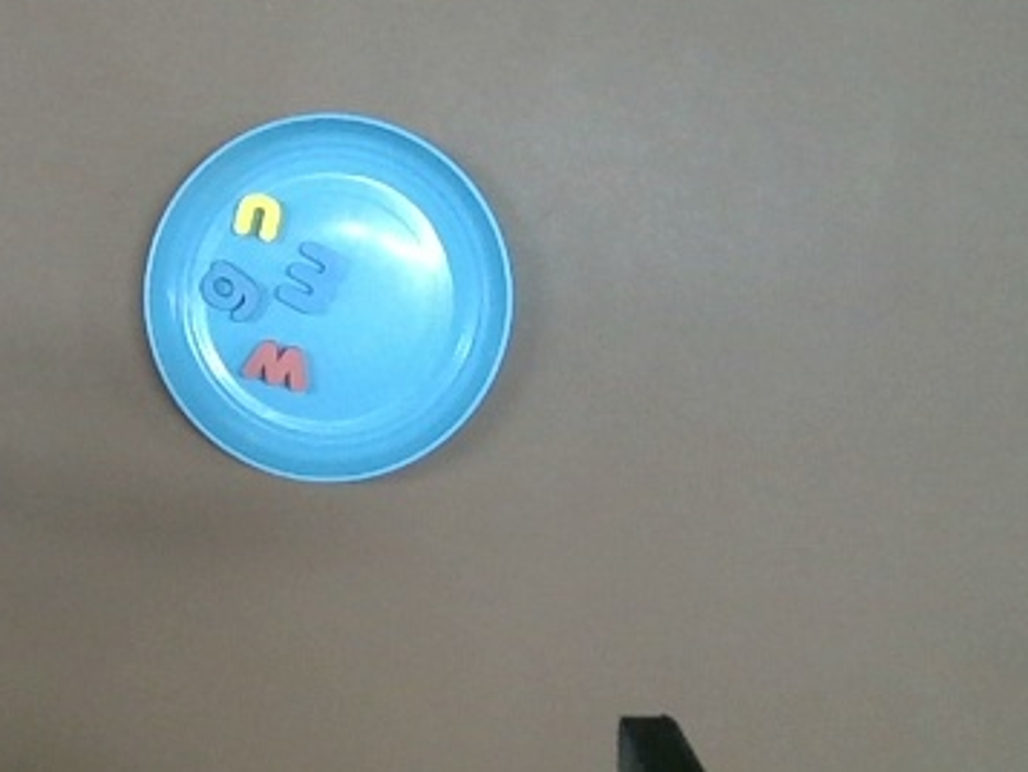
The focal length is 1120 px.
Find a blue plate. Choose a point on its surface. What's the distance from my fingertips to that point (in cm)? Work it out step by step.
Where the fingertips would meet: pixel (292, 736), depth ≈ 16.4 cm
Blue plate: pixel (332, 275), depth ≈ 61.5 cm
Ahead = object depth - fingertip depth = 61.5 - 16.4 = 45.1 cm
Right of the fingertips ≈ -0.8 cm
Down from the fingertips ≈ -9.0 cm
Straight-line distance = √(ahead² + right² + down²) = √(45.1² + (-0.8)² + (-9.0)²) = 46.0 cm
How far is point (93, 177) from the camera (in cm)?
61.9
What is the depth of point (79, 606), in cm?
63.6
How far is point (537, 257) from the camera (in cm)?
61.8
